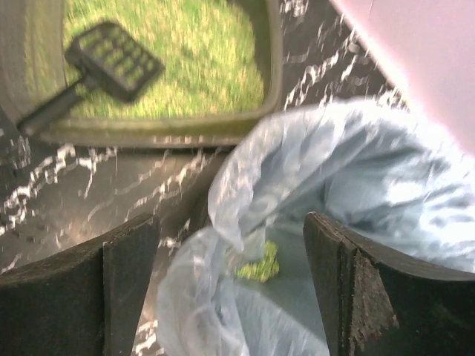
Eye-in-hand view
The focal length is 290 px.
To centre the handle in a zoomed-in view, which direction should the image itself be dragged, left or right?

right

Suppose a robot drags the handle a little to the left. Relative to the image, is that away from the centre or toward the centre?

away from the centre

